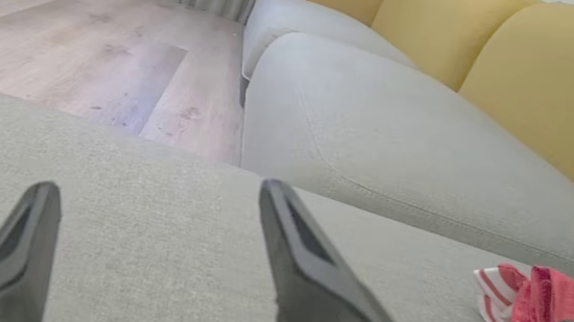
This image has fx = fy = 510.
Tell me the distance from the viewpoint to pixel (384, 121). It's roughly 0.877m from the lens.
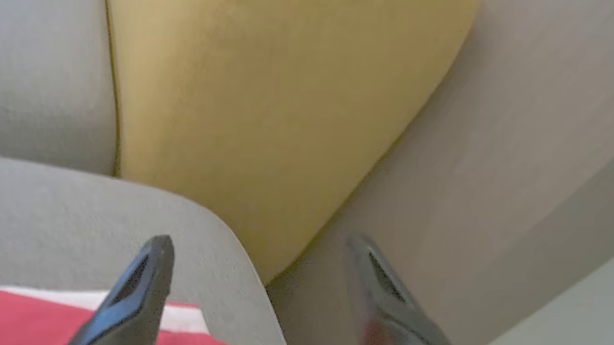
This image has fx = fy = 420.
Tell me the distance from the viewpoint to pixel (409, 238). It's roughly 0.542m from the lens.
